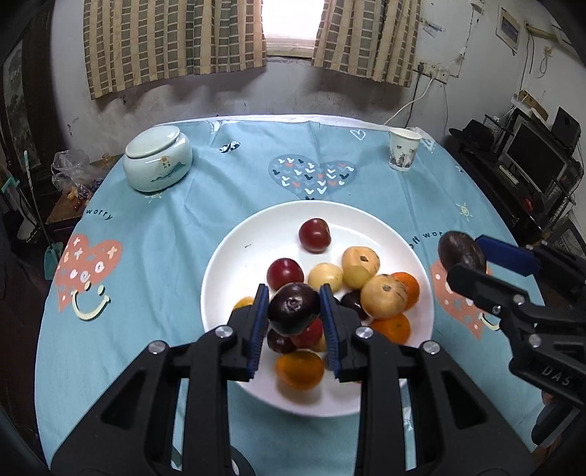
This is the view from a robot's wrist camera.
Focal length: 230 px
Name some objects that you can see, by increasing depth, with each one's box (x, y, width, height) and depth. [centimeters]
orange fruit: [275, 351, 50, 40], 16.2 cm
beige round fruit: [360, 274, 48, 45], 18.5 cm
orange fruit: [370, 313, 41, 32], 18.8 cm
orange fruit: [391, 272, 29, 38], 21.5 cm
beige round fruit: [343, 265, 28, 25], 22.6 cm
beige round fruit: [308, 263, 35, 30], 22.6 cm
beige round fruit: [342, 246, 38, 30], 24.6 cm
white plate: [201, 201, 233, 216], 25.8 cm
white paper cup: [389, 128, 33, 44], 39.1 cm

